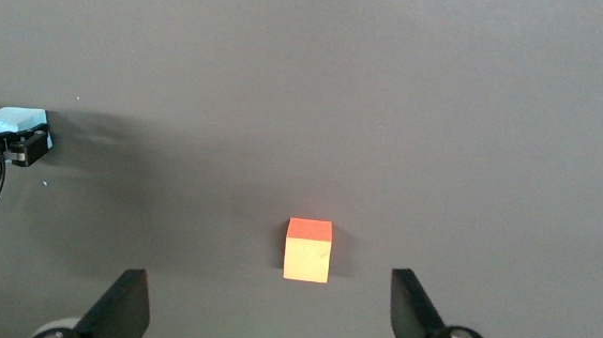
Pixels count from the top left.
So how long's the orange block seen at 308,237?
about 8.5 cm
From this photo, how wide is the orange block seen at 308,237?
about 5.8 cm
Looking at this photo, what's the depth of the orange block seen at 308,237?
about 55.7 cm
